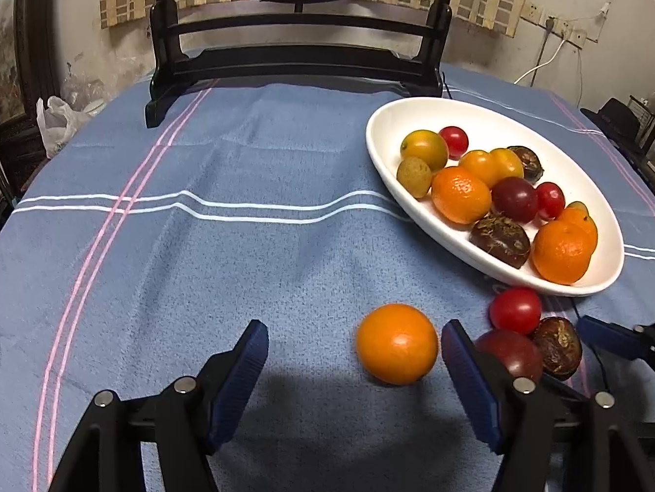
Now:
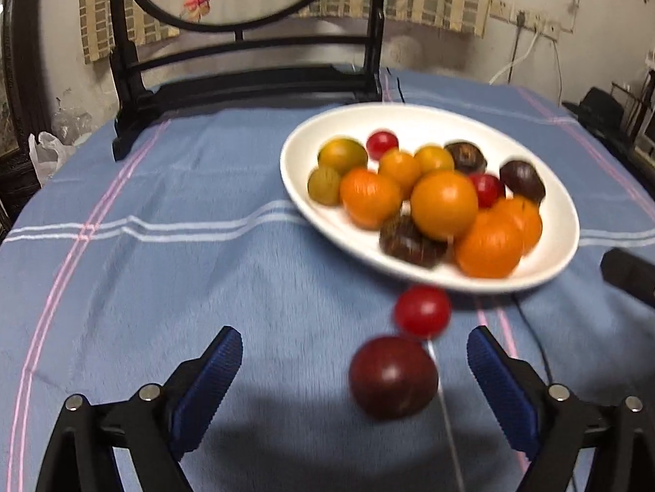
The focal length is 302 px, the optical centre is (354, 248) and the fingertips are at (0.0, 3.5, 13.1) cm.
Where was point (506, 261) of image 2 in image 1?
[579, 269]
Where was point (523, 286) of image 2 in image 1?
[586, 292]
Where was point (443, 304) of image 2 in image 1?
[537, 306]
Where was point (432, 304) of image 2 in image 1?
[528, 304]
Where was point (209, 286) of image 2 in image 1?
[297, 276]
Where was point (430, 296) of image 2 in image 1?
[526, 297]
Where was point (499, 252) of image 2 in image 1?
[575, 260]
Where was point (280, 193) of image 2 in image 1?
[362, 178]
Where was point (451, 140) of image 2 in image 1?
[514, 144]
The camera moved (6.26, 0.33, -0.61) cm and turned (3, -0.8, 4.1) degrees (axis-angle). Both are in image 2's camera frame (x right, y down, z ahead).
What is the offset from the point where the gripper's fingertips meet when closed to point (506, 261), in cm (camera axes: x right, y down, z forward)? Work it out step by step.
Match in image 1: (579, 269)
Lens distortion: too large to triangulate
Estimated depth ≈ 16.1 cm
Right of the camera ≈ 8.9 cm
Down from the camera ≈ 0.8 cm
From the fingertips = (right, down, depth) − fingertips = (8.9, 0.8, 16.1) − (0.0, 3.5, 13.1) = (8.9, -2.7, 3.0) cm
Would the fingertips close on that exact spot? no
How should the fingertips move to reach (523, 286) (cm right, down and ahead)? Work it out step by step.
Match in image 1: (586, 292)
Lens distortion: too large to triangulate
Estimated depth ≈ 14.8 cm
Right of the camera ≈ 9.4 cm
Down from the camera ≈ 2.1 cm
From the fingertips = (right, down, depth) − fingertips = (9.4, 2.1, 14.8) − (0.0, 3.5, 13.1) = (9.4, -1.4, 1.7) cm
Would the fingertips close on that exact spot? no
